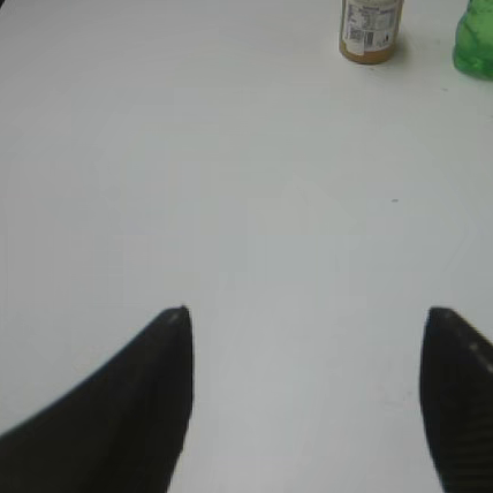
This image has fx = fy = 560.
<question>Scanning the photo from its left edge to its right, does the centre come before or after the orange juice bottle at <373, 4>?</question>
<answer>before</answer>
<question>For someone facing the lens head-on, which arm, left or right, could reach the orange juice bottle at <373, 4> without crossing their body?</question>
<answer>left</answer>
